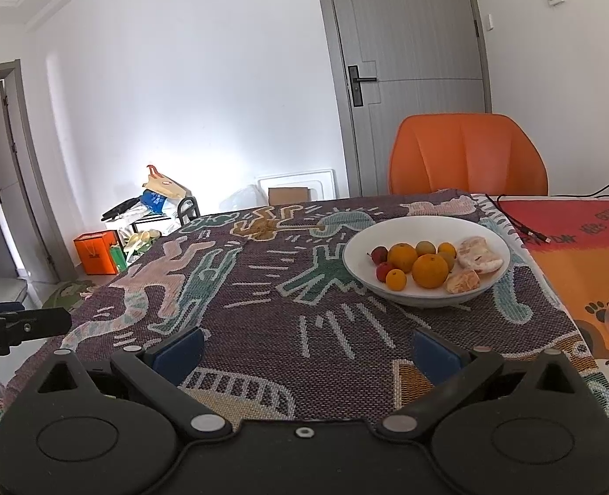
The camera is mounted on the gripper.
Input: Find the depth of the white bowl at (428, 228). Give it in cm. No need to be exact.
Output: 44
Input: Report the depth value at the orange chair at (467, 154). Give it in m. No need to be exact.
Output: 0.84
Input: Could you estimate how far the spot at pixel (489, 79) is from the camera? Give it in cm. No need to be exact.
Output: 143
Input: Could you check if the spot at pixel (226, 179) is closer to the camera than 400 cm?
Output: Yes
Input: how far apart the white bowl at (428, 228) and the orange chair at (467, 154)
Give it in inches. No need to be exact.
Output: 22
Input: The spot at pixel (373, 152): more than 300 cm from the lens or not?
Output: No
